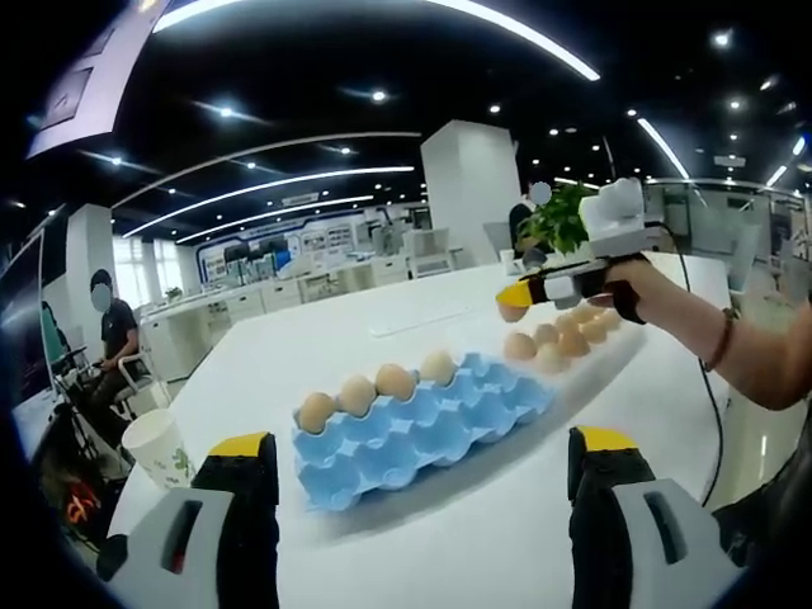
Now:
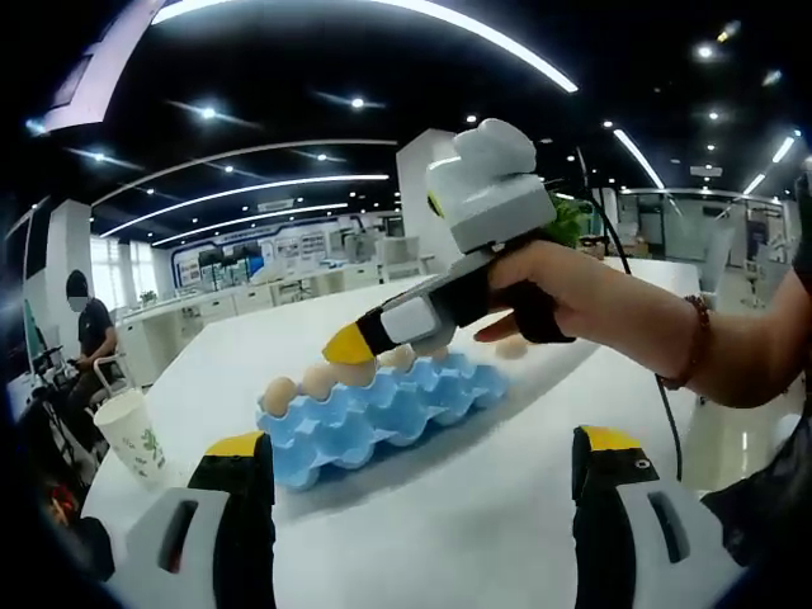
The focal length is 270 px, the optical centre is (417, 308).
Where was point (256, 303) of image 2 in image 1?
[284, 298]
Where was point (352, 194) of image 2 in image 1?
[377, 187]
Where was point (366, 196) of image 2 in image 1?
[391, 187]
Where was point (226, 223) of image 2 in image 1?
[251, 218]
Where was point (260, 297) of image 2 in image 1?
[288, 291]
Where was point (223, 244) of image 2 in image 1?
[249, 238]
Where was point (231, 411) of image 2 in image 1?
[263, 422]
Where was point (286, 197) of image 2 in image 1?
[310, 191]
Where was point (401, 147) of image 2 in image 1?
[425, 139]
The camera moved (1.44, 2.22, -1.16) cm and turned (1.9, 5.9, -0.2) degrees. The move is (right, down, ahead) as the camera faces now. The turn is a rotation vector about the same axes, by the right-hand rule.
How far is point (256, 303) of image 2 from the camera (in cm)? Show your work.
In image 1: (284, 298)
Lens distortion: too large to triangulate
Depth by eye: about 232.0 cm
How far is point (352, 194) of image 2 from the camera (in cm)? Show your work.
In image 1: (377, 187)
Lens distortion: too large to triangulate
Depth by eye: about 552.2 cm
